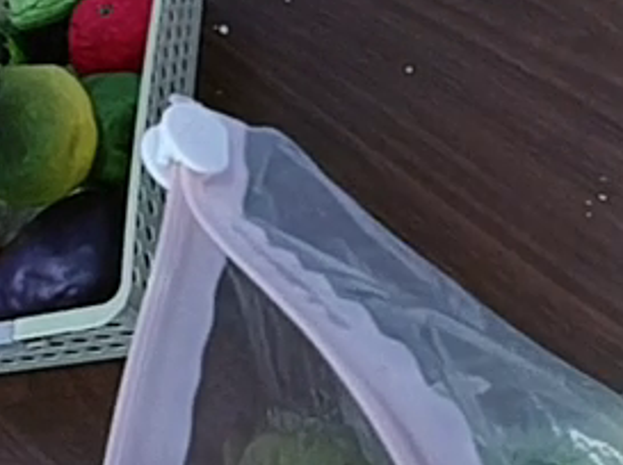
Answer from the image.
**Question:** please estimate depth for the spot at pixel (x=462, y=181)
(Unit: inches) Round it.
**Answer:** It's roughly 17 inches from the lens.

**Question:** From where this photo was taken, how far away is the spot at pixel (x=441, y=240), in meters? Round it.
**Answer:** About 0.41 meters from the camera.

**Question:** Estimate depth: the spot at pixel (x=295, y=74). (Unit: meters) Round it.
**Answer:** About 0.48 meters from the camera.

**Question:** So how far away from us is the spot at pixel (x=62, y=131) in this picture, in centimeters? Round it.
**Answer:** Its depth is about 37 centimeters.

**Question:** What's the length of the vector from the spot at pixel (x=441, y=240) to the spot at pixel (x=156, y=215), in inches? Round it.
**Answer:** About 6 inches, straight-line.

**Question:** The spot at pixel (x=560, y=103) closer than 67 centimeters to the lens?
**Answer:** yes

